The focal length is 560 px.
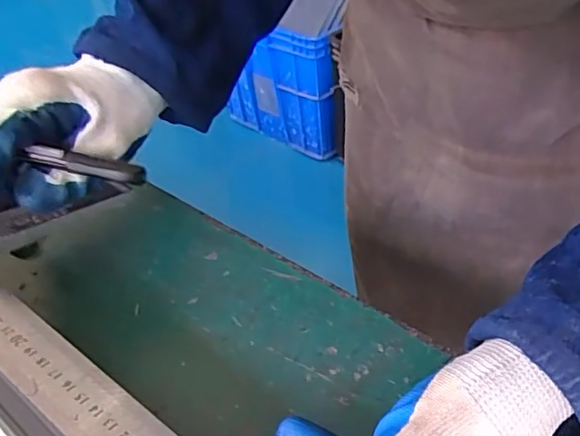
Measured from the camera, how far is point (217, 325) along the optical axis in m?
0.326

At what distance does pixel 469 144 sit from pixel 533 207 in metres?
0.079

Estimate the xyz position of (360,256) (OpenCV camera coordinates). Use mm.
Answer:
(87, 48, 663)

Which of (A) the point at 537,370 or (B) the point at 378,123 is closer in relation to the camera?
(A) the point at 537,370

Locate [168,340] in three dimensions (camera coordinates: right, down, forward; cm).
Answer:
(-6.7, 7.1, 32.3)

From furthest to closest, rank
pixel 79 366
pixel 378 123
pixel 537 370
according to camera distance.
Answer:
pixel 378 123 > pixel 79 366 > pixel 537 370

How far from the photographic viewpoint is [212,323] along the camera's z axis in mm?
327

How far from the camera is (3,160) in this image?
31.5 cm

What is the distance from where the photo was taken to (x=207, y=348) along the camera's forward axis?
0.313 m

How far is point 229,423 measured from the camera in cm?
27.3

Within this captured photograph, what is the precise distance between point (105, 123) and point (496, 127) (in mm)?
295

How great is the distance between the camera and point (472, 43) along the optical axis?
419 millimetres

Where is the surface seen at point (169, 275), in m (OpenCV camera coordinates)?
(-0.074, 0.039, 0.369)

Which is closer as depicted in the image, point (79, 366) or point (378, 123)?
point (79, 366)

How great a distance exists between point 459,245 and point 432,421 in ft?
1.350

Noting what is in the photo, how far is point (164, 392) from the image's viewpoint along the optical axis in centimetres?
29.1

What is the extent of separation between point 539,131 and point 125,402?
0.367 metres

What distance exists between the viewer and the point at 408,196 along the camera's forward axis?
56.9 cm

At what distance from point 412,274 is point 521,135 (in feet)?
0.695

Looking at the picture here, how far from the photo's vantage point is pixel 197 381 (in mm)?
296

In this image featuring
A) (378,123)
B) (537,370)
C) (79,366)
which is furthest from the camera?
(378,123)

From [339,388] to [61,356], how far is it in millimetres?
131

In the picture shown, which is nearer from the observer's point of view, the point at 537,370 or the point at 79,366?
the point at 537,370
